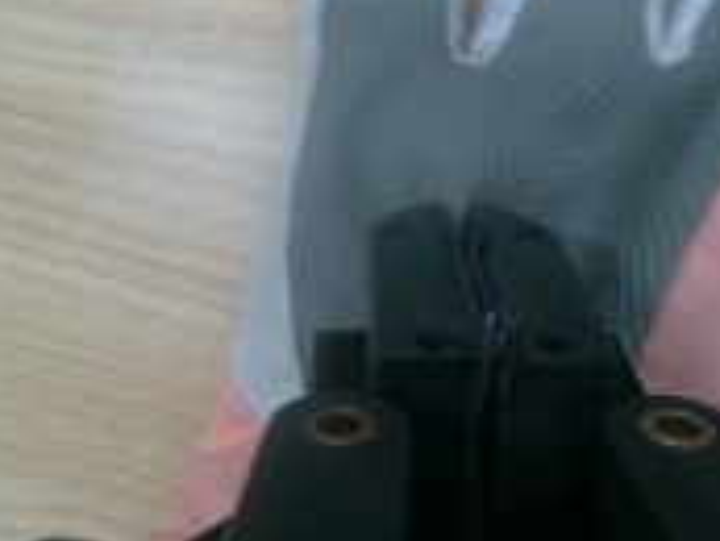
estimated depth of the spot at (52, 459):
14.4 cm
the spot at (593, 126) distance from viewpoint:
13.9 cm
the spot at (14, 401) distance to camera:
14.8 cm
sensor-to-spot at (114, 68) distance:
16.9 cm
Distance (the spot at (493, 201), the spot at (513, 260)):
3.6 cm
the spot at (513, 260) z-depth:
9.7 cm
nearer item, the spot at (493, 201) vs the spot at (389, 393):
The spot at (389, 393)
